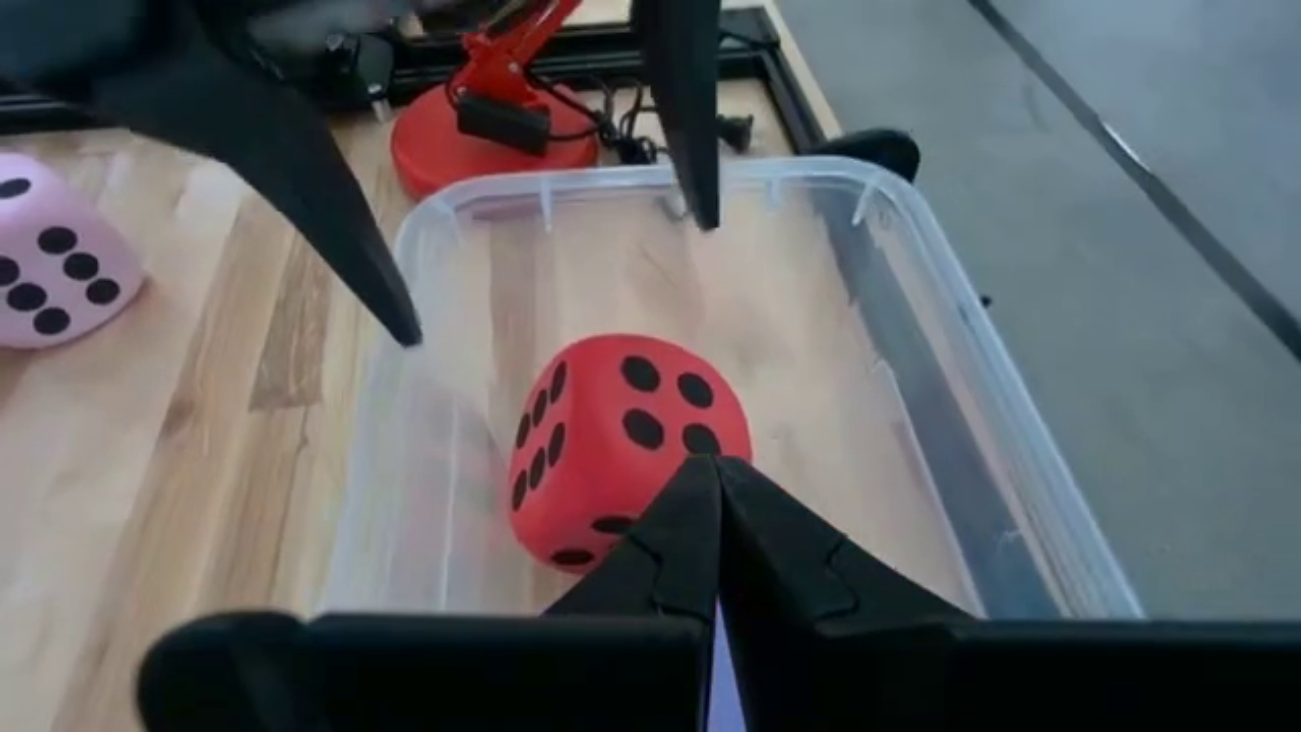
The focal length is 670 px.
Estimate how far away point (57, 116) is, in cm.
50.4
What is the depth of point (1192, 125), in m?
1.965
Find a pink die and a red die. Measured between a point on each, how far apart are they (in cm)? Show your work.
Pink die: at (70, 265), depth ≈ 36.5 cm
Red die: at (635, 405), depth ≈ 25.0 cm
Difference in the image plane ≈ 32.4 cm
Depth difference = 36.5 - 25.0 = 11.5 cm
Total distance = √(difference in the image plane² + depth difference²) = √(32.4² + 11.5²) = 34.4 cm
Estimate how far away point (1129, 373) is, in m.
1.429
